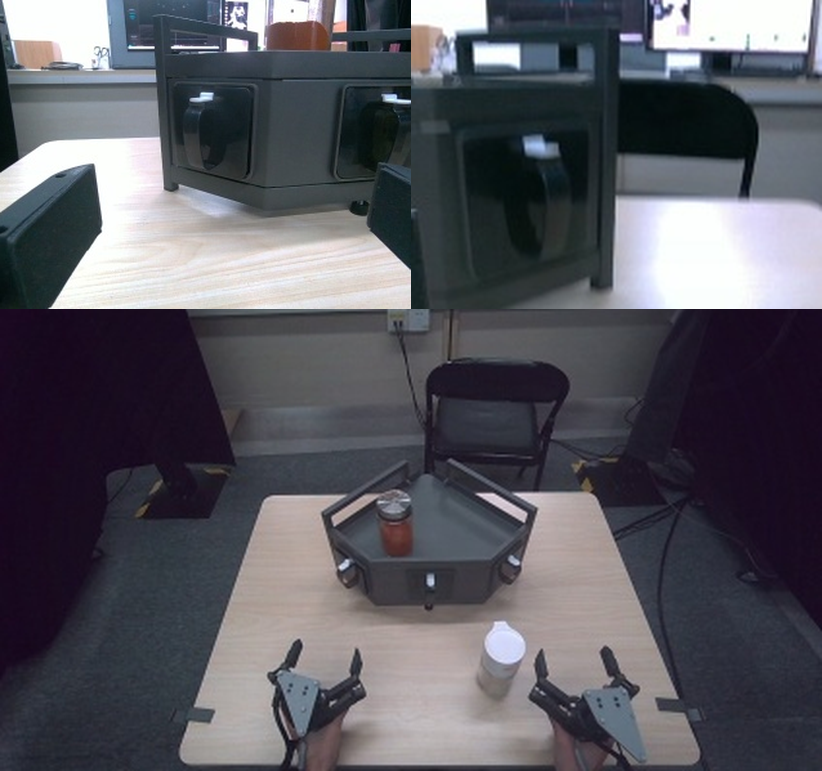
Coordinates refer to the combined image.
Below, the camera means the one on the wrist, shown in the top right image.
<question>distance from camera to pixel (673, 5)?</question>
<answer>Roughly 184 centimeters</answer>
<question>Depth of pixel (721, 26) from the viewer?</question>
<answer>Roughly 183 centimeters</answer>
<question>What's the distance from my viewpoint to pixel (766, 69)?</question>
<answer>Roughly 187 centimeters</answer>
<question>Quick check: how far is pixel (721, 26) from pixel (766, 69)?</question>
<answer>Roughly 24 centimeters</answer>
